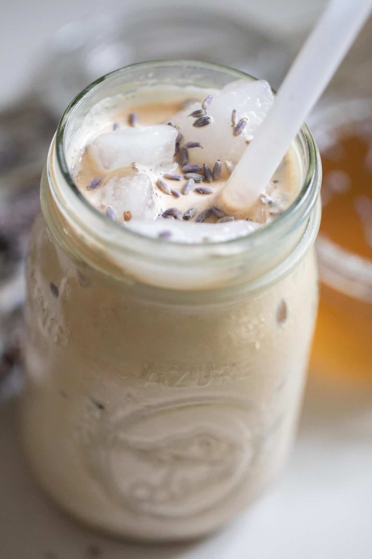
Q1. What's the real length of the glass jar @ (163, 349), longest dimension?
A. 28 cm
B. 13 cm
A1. B

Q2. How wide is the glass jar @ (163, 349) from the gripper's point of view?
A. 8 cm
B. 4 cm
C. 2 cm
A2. A

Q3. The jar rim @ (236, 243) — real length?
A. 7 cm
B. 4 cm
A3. A

